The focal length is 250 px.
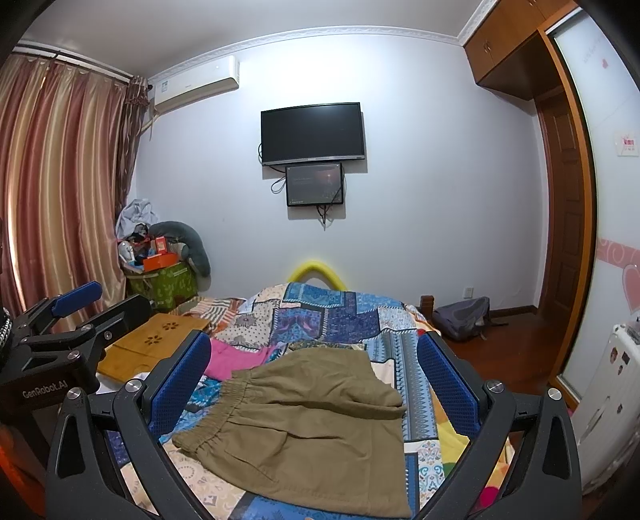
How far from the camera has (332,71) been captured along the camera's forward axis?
1460 millimetres

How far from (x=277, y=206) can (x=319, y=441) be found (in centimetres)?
162.4

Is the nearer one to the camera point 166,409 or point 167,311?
point 166,409

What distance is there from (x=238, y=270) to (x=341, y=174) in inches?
42.10

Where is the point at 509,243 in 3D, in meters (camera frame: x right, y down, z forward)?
(1.654, -0.194, 1.593)

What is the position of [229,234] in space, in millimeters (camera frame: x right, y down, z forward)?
(-655, -245, 1847)

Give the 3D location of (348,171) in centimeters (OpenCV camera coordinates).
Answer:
(24.8, -66.9, 164.4)

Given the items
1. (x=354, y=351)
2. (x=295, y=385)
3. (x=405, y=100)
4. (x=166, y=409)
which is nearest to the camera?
(x=166, y=409)

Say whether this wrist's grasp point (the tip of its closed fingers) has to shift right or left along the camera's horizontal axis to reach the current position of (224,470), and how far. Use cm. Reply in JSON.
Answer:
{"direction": "left", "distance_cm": 12.6}

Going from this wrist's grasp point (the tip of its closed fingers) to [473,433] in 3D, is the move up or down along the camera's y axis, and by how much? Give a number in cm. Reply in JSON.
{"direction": "down", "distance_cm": 2.5}

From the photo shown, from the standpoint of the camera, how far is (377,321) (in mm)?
813

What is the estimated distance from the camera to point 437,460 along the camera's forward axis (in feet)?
0.938

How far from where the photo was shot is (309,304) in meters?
1.000

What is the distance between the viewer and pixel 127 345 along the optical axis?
750mm

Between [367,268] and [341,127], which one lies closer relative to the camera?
[341,127]

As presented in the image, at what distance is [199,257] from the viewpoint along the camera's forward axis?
5.909 feet

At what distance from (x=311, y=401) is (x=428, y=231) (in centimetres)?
159.2

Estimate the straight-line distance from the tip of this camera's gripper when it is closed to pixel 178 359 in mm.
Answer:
71

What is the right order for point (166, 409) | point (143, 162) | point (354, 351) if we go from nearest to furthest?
point (166, 409), point (354, 351), point (143, 162)

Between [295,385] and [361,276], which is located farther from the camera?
[361,276]

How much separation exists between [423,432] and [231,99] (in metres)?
2.267

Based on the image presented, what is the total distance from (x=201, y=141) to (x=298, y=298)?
5.266 feet

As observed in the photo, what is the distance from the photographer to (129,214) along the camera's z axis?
1.700 m

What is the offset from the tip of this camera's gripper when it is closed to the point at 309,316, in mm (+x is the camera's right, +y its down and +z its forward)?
(-13, 154, 799)

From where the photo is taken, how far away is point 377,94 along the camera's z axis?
1.471 metres

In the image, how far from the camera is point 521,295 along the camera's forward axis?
5.514ft

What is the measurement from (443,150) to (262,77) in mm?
1518
